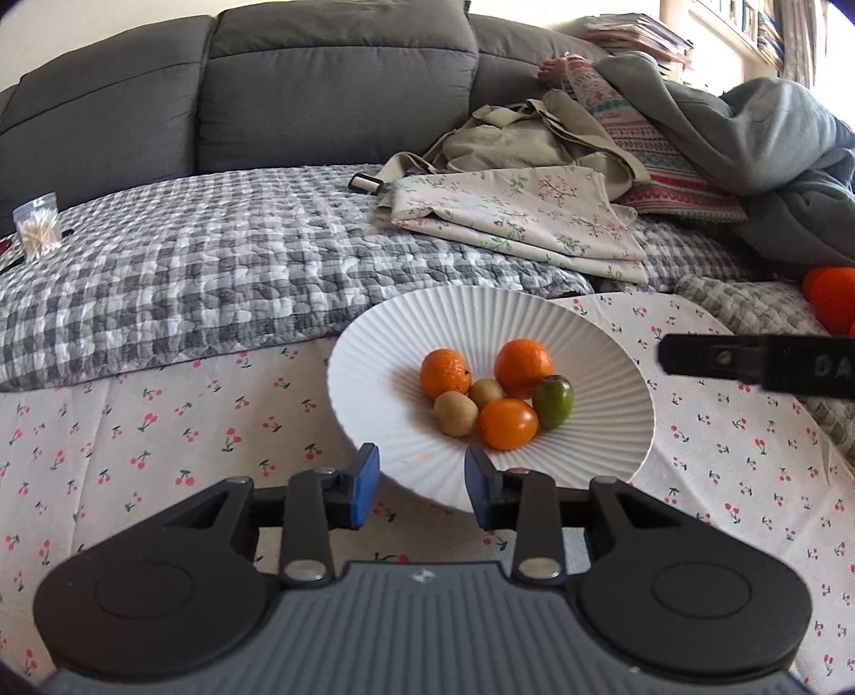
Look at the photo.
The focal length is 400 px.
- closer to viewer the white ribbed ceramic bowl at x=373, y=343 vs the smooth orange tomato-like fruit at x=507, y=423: smooth orange tomato-like fruit
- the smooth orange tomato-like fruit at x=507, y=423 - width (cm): 3.8
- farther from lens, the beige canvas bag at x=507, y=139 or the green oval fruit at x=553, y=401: beige canvas bag
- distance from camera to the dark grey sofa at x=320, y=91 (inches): 24.7
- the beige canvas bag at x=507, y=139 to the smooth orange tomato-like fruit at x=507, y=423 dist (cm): 56.0
